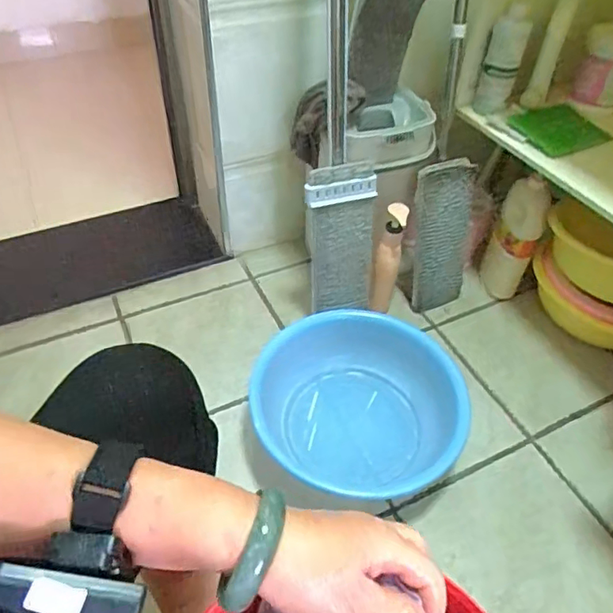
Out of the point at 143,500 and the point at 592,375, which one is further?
the point at 592,375

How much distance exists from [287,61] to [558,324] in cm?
79.9

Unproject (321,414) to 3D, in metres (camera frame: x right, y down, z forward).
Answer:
(0.030, 0.211, 1.028)

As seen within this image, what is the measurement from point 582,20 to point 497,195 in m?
0.46

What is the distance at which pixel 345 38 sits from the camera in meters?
0.83

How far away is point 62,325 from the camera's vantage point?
1.08m

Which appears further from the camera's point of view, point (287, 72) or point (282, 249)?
point (282, 249)

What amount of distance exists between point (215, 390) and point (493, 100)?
787 mm

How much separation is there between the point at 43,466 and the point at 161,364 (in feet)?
0.66

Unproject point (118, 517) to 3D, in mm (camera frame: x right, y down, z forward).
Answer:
(-95, 107, 267)

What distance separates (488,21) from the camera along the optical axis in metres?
0.94

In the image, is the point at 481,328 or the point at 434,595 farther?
the point at 481,328

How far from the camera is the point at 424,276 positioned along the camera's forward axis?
1.18 meters

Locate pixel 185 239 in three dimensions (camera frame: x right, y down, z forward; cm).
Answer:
(-32.6, -18.1, 142.3)

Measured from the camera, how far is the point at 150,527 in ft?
0.90

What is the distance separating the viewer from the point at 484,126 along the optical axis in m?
1.01

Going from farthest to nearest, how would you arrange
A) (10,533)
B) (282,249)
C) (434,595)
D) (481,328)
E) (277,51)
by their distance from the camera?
(282,249), (481,328), (277,51), (434,595), (10,533)

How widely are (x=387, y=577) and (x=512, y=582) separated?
625 millimetres

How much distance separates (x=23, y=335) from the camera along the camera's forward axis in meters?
1.05

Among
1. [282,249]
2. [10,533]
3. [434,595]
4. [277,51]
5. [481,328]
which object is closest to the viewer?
[10,533]

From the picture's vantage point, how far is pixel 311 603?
0.28m

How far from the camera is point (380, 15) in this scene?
918 millimetres

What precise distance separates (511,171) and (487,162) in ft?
0.45
